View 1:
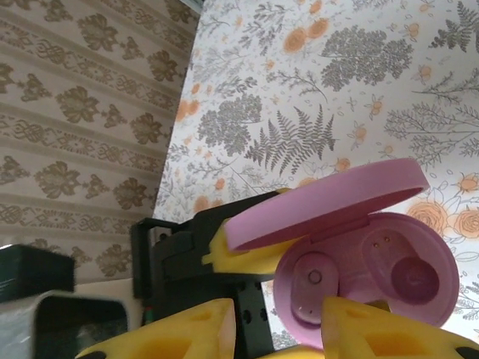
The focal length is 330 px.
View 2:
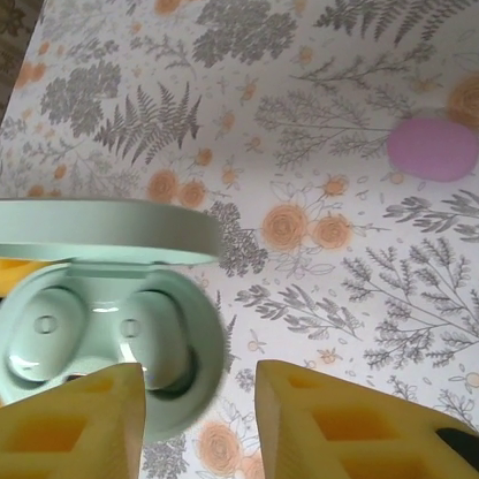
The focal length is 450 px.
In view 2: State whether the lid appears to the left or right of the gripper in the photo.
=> left
